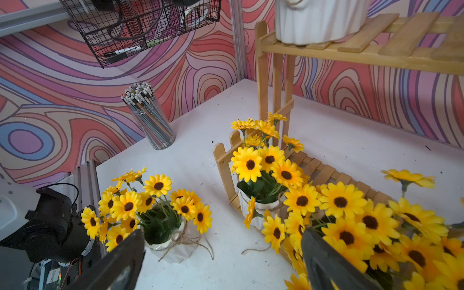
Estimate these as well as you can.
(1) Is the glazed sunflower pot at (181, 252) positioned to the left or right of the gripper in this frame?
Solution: left
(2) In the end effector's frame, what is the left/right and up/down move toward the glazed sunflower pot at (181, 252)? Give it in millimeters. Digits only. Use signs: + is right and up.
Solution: [-77, -199]
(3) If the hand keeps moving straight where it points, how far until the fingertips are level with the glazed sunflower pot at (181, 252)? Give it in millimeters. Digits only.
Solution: 115
